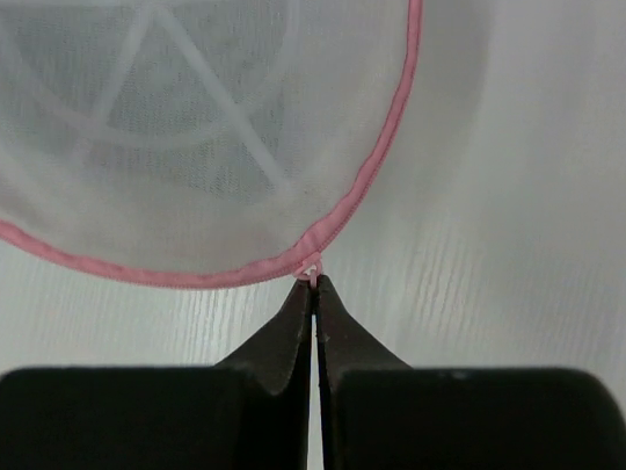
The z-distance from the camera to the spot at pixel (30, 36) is 0.232 metres.
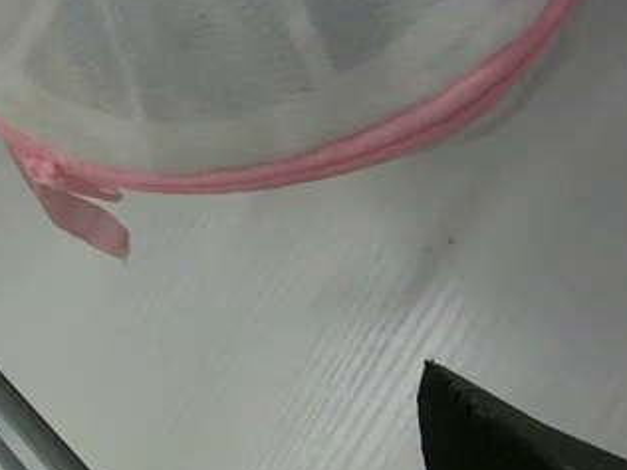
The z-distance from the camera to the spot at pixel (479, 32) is 0.132 metres.
